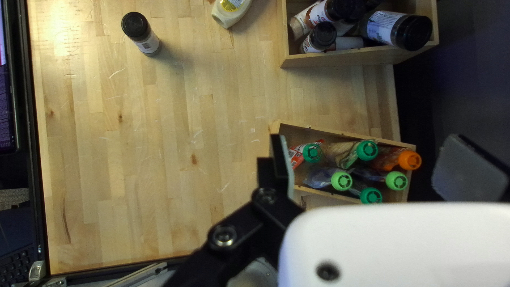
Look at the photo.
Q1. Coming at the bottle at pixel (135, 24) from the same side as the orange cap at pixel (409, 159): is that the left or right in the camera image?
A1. Right

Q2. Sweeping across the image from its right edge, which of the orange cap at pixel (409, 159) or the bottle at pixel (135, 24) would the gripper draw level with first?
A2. The orange cap

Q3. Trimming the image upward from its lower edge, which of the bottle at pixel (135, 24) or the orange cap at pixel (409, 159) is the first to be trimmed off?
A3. The orange cap

